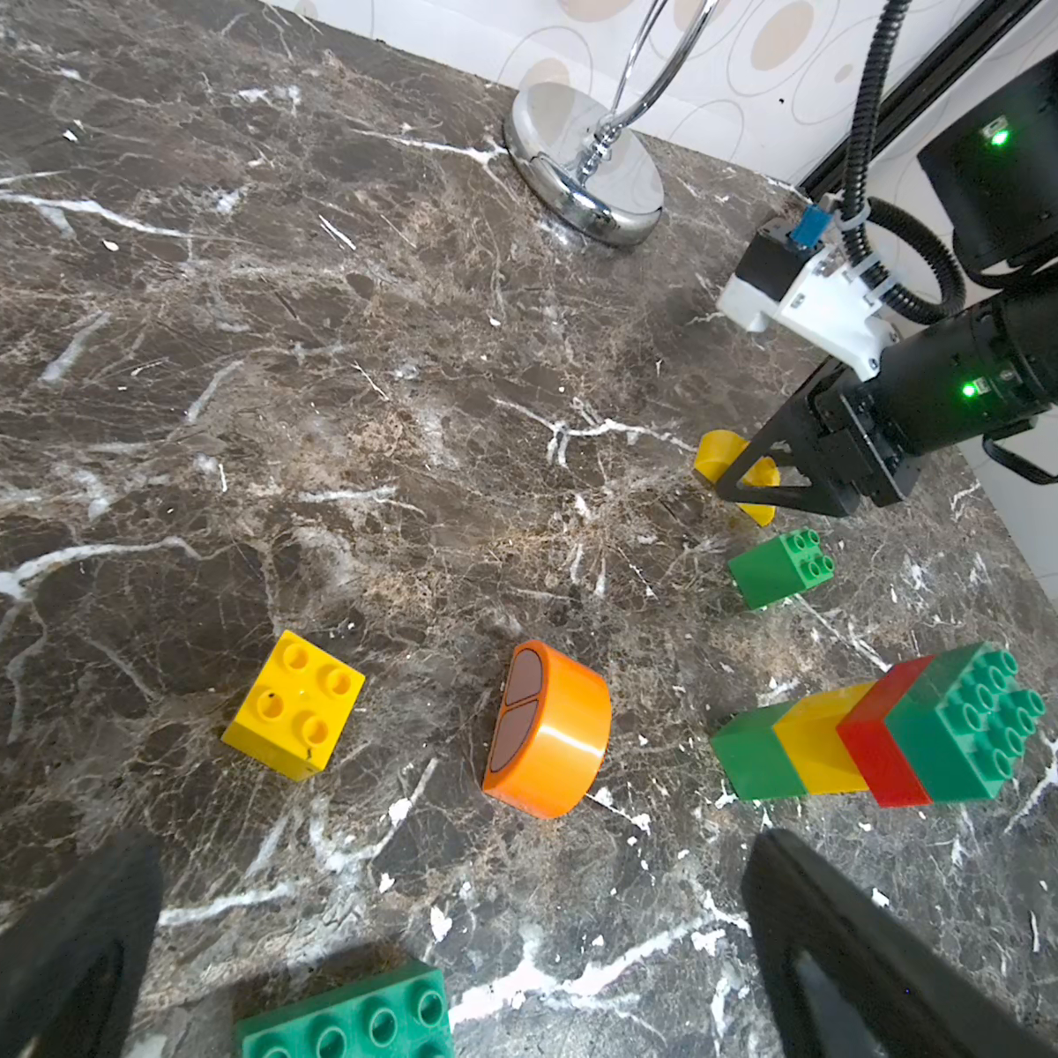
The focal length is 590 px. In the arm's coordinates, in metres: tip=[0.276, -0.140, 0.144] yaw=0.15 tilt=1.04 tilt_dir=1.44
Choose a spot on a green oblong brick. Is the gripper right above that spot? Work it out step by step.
Green oblong brick: at (353, 1017)
Where the gripper would land: (278, 873)
Offset right in the picture ≈ 0.024 m
Offset up in the picture ≈ -0.036 m
Picture right, in the arm's axes = (cos(yaw), sin(yaw)) = (cos(0.15), sin(0.15)) = (0.989, 0.149)
Picture up, in the arm's axes = (-sin(yaw), cos(yaw)) = (-0.149, 0.989)
Move = offset right * picture right + offset up * picture up = 0.024 * (0.989, 0.149) + (-0.036) * (-0.149, 0.989) = (0.029, -0.032) m
Target = tip + move = (0.276, -0.140) + (0.029, -0.032) = (0.305, -0.172) m
Distance to move = sqrt(0.029^2 + (-0.032)^2) = 0.043 m
Lined up (within 0.02 m)? 0.043 >= 0.02, so no
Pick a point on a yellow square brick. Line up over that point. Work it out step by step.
Yellow square brick: at (294, 706)
Where the gripper would land: (278, 873)
Offset right in the picture ≈ -0.010 m, ignoring height (the point only appears right of the landing spot because of the viewpoint)
Offset up in the picture ≈ 0.044 m
Picture right, in the arm's axes = (cos(yaw), sin(yaw)) = (cos(0.15), sin(0.15)) = (0.989, 0.149)
Picture up, in the arm's axes = (-sin(yaw), cos(yaw)) = (-0.149, 0.989)
Move = offset right * picture right + offset up * picture up = -0.010 * (0.989, 0.149) + 0.044 * (-0.149, 0.989) = (-0.016, 0.042) m
Target = tip + move = (0.276, -0.140) + (-0.016, 0.042) = (0.260, -0.098) m
Distance to move = sqrt((-0.016)^2 + 0.042^2) = 0.045 m
Lined up before the move (within 0.02 m)? 0.045 >= 0.02, so no
